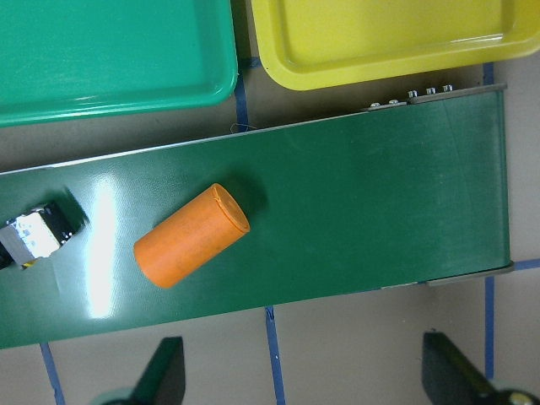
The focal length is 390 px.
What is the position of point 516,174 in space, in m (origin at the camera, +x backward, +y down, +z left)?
(-0.392, -0.029, -0.246)

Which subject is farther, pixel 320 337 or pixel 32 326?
pixel 320 337

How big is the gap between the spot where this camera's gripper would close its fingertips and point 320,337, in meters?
0.281

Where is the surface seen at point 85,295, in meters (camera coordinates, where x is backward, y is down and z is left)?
(-0.333, 0.079, 0.158)

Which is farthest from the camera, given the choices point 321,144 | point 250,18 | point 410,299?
point 410,299

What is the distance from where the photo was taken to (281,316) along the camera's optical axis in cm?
41.7

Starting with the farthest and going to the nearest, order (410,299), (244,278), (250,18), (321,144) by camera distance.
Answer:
1. (410,299)
2. (250,18)
3. (244,278)
4. (321,144)

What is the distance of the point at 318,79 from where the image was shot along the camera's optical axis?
339mm

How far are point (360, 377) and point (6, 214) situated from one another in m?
0.383

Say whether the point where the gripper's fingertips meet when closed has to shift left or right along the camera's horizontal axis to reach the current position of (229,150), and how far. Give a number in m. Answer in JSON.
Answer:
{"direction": "left", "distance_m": 0.045}

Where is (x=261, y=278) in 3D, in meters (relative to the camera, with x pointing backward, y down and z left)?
(-0.334, 0.065, 0.008)

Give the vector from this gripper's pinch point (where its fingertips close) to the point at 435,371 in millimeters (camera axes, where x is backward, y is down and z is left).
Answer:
(27, 0, -44)

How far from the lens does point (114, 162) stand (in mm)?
311

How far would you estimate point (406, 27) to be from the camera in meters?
0.359

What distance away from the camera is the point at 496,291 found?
419mm

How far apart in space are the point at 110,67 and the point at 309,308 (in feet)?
1.008

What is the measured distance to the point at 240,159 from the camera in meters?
0.313

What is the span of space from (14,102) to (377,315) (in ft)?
1.364

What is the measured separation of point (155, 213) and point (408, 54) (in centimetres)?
25.9

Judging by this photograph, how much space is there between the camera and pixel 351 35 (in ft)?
1.177

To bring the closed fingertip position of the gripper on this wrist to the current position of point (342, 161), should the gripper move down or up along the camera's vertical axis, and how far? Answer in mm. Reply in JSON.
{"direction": "up", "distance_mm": 91}

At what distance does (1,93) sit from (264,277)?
0.295 m

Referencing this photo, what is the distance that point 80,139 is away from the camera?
0.373 meters

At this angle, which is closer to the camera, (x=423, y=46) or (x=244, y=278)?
(x=244, y=278)

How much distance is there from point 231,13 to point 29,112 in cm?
19.7

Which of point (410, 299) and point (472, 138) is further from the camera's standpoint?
point (410, 299)

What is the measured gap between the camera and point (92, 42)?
35.4cm
